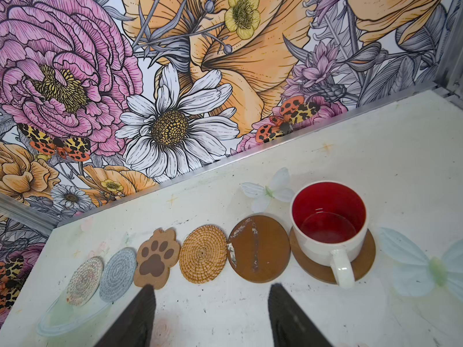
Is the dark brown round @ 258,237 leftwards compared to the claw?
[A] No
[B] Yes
[A]
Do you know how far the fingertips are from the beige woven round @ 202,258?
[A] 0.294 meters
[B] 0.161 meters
[A]
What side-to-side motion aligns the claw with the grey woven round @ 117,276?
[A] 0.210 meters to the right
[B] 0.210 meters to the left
[B]
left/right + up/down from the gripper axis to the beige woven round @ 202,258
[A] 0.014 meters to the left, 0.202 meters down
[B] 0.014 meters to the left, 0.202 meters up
[A]
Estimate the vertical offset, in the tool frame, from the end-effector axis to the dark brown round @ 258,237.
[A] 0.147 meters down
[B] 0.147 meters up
[A]
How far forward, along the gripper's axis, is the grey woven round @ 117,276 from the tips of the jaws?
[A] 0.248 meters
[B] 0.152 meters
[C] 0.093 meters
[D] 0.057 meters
[A]
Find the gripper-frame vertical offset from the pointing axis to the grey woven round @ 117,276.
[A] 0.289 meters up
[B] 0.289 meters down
[B]
